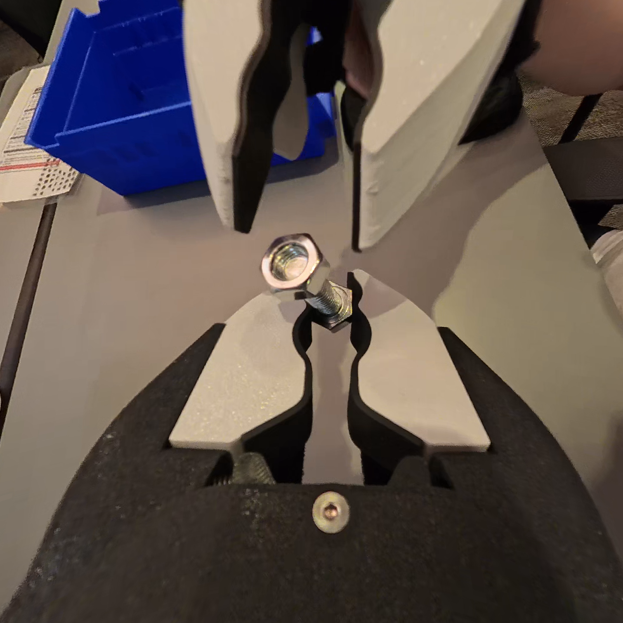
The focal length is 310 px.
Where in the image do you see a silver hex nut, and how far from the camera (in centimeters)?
[294, 264], 8.3 centimeters

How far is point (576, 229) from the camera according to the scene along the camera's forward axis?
0.253 meters

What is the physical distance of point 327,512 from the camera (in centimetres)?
5.4

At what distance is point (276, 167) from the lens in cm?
35.9

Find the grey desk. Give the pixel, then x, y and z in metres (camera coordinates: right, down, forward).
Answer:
(131, 323), at (-0.187, 0.012, 0.347)

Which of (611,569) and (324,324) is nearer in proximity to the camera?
(611,569)

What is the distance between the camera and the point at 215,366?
0.274 feet

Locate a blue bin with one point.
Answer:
(124,114)

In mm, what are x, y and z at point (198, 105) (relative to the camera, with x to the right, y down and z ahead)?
(-27, -51, 76)

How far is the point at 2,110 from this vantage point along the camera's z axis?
1.784ft

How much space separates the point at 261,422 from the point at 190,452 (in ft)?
0.047

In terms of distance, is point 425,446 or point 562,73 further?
point 562,73

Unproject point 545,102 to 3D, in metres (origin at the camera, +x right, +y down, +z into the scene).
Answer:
(0.877, -0.783, 1.057)

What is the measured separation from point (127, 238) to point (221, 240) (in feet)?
0.413

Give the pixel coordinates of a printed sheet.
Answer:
(23,146)

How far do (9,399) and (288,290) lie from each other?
42.6 centimetres

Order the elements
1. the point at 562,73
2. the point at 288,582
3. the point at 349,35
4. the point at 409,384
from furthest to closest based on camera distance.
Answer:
the point at 562,73
the point at 349,35
the point at 409,384
the point at 288,582

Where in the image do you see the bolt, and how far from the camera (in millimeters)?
(327,303), 103 millimeters

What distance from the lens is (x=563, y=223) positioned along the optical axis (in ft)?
0.844

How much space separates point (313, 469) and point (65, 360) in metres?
0.288

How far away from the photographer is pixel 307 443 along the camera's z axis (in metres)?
0.265

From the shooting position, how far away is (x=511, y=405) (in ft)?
0.230
